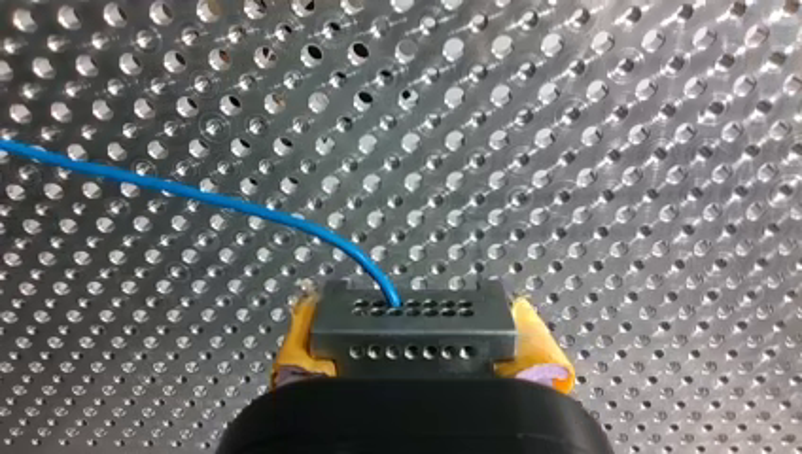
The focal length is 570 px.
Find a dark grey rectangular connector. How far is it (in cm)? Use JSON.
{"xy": [443, 335], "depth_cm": 12.0}
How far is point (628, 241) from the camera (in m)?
0.282
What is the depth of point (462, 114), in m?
0.253
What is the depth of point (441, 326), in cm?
12.1
